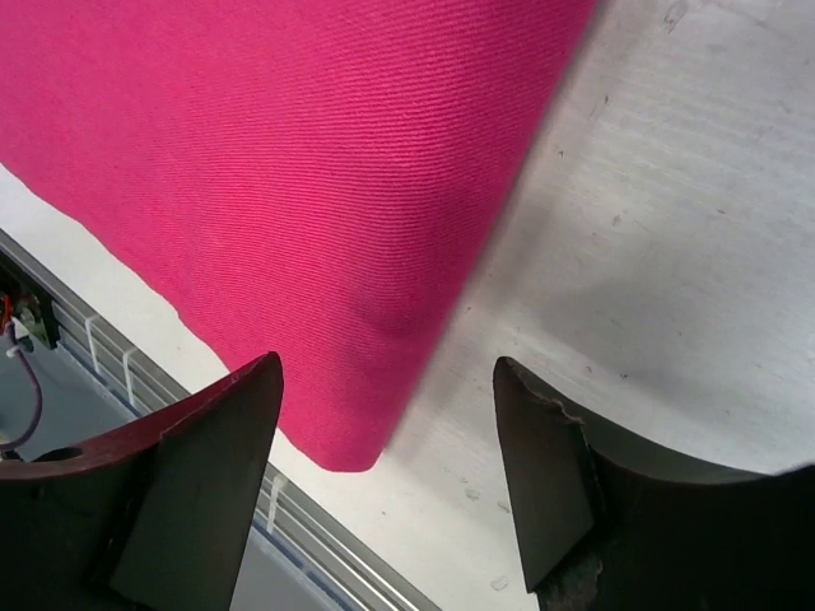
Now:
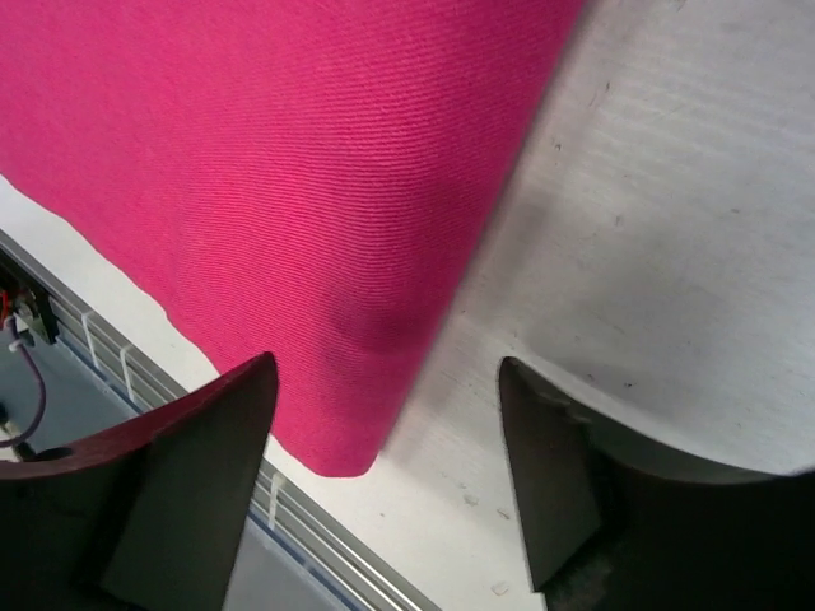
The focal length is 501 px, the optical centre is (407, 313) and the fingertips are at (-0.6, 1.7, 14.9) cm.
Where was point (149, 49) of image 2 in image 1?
[175, 59]
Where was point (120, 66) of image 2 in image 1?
[146, 76]
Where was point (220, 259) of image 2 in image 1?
[236, 259]
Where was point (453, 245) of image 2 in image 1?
[464, 242]
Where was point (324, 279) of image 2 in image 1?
[339, 275]
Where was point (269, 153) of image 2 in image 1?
[290, 157]
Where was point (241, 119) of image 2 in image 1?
[263, 125]
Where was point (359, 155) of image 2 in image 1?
[381, 158]
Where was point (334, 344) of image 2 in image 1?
[347, 337]
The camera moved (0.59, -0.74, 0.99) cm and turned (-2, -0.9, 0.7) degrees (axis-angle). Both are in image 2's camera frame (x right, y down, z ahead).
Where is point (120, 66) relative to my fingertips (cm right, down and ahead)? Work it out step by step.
Same point in image 1: (146, 76)
Lens distortion: small
Corrected for the turn = (146, 76) rotated by (2, 0.9, -0.7) degrees = (149, 59)
Disparity in x = 149 − 120 = 29 px
Pixels from centre = 149 − 407 = -258 px
Depth = (focal length × move right − pixels from centre × move ahead) / disparity = (501 × 0.59 − (-258) × 0.99) / 29 = (295.59 − (-255.42)) / 29 = 551.01 / 29 = 19.0 cm
Right of the camera ≈ -11.1 cm
Down from the camera ≈ -9.5 cm
From the fingertips = (right, down, depth) − fingertips = (-11.1, -9.5, 19.0) − (-0.6, 1.7, 14.9) = (-10.5, -11.2, 4.1) cm
Between the fingers? no
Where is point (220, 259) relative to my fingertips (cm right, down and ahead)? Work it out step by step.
Same point in image 1: (236, 259)
Lens distortion: small
Corrected for the turn = (236, 259) rotated by (2, 0.9, -0.7) degrees = (243, 244)
Disparity in x = 243 − 220 = 23 px
Pixels from centre = 243 − 407 = -164 px
Depth = (focal length × move right − pixels from centre × move ahead) / disparity = (501 × 0.59 − (-164) × 0.99) / 23 = (295.59 − (-162.36)) / 23 = 457.95 / 23 = 19.9 cm
Right of the camera = (x − centre x) × depth / focal length = (220 − 407) × 19.9 / 501 = -7.4 cm
Down from the camera = (y − centre y) × depth / focal length = (259 − 313) × 19.9 / 501 = -2.1 cm
From the fingertips = (right, down, depth) − fingertips = (-7.4, -2.1, 19.9) − (-0.6, 1.7, 14.9) = (-6.8, -3.8, 5.0) cm
Between the fingers? no
